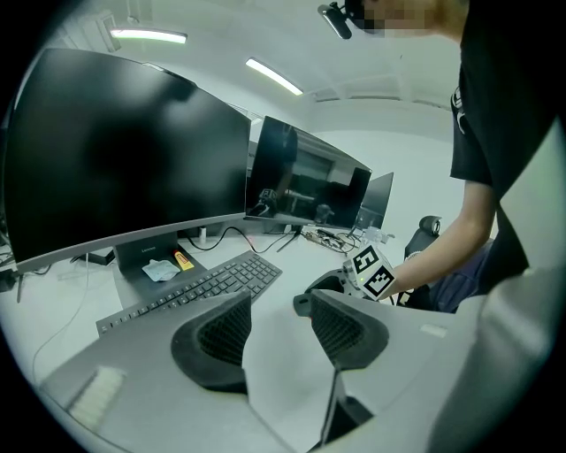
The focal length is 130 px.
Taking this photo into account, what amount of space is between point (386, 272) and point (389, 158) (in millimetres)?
2926

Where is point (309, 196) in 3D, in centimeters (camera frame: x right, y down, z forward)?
(11.0, -12.4, 54.9)

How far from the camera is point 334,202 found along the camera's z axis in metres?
0.617

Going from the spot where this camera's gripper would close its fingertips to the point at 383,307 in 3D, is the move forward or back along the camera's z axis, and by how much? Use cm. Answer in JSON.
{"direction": "back", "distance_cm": 5.0}

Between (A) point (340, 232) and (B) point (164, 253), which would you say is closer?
(B) point (164, 253)

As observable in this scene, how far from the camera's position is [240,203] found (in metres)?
0.410

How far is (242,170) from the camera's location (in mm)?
387

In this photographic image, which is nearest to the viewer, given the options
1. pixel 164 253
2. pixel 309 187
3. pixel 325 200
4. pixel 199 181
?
pixel 199 181

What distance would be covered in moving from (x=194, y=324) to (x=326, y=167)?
604 mm

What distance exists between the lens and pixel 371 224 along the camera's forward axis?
2.345ft

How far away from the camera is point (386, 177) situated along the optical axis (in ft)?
1.970

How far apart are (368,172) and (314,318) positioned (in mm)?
779

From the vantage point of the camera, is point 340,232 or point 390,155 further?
point 390,155

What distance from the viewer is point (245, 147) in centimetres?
37.2

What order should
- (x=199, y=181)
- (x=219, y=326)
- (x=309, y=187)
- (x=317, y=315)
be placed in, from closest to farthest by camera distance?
(x=219, y=326) → (x=317, y=315) → (x=199, y=181) → (x=309, y=187)

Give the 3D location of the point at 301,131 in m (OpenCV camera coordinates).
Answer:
(0.065, -0.342, 0.420)

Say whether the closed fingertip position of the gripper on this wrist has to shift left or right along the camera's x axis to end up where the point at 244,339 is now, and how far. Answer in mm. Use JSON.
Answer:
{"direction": "left", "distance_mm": 43}

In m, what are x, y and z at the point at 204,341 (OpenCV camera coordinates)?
(-0.047, 0.069, 0.058)

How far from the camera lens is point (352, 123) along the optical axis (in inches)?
94.15

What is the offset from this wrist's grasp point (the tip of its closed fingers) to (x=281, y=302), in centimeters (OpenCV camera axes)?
(-1.1, 12.9, 18.3)

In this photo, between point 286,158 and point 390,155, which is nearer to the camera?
point 286,158

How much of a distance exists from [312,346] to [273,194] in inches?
17.99

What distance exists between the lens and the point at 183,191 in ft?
0.778

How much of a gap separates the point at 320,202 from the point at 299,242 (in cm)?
22.0

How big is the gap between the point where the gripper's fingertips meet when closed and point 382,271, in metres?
0.194

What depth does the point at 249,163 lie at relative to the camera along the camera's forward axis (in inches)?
16.98

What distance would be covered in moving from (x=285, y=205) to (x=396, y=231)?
100.71 inches
